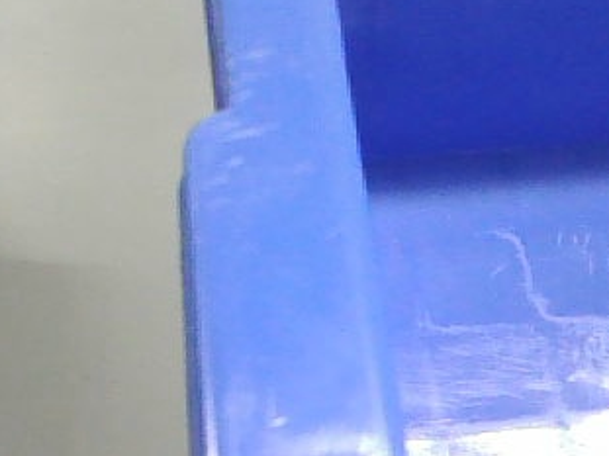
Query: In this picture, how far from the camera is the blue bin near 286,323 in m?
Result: 0.114
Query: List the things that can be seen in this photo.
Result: A plastic container and a plain pale surface
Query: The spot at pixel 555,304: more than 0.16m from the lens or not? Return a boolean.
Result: true
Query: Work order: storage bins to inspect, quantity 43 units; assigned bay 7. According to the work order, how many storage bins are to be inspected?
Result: The work order lists 43 units to be inspected.
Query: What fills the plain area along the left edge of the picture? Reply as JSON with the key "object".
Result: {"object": "pale grey surface"}
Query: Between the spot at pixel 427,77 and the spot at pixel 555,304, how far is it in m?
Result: 0.082
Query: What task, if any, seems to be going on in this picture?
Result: No clear task can be made out, as the camera is just close to the edge of a container.
